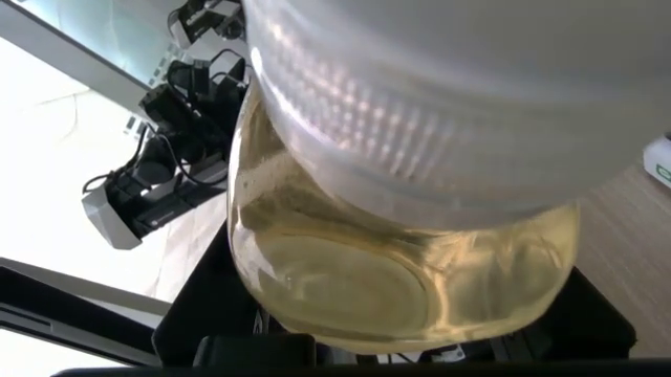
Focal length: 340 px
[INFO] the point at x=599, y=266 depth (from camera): 0.334 meters.
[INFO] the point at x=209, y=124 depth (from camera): 0.599 meters.
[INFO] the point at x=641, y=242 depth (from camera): 0.321 meters.
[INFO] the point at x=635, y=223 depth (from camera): 0.332 meters.
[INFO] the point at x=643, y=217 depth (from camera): 0.330 meters.
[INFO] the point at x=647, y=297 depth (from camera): 0.300 meters.
